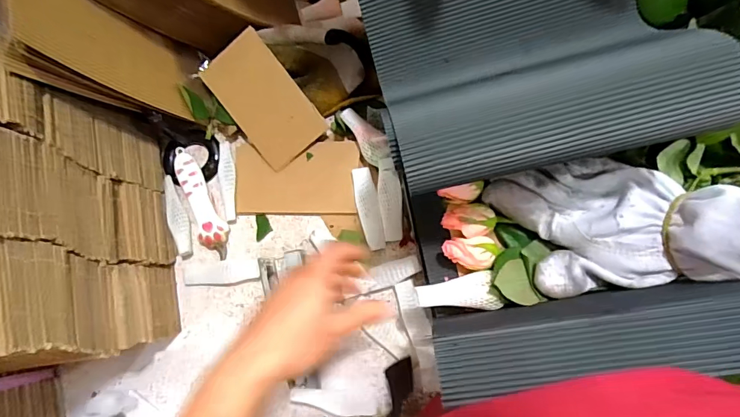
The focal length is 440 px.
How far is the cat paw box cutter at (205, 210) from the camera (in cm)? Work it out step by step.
Edges: (183, 147), (222, 260)
Physical span parallel to the image plane: about 13.2 cm
Span in the image = sqrt((222 - 183)^2 + (260 - 147)^2) = 120 px
Depth = focal length * physical span / span in the image = 440 * 13.2 / 120 = 48.4 cm
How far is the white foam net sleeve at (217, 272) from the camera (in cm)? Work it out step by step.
Edges: (183, 276), (259, 270)
Physical span parallel to the image plane: about 8.3 cm
Span in the image = sqrt((259 - 183)^2 + (276 - 270)^2) = 76 px
Depth = focal length * physical span / span in the image = 440 * 8.3 / 76 = 48.1 cm
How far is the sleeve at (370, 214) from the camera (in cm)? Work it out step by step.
Edges: (360, 167), (376, 250)
Physical span parallel to the image plane: about 9.0 cm
Span in the image = sqrt((376 - 360)^2 + (250 - 167)^2) = 85 px
Depth = focal length * physical span / span in the image = 440 * 9.0 / 85 = 46.6 cm
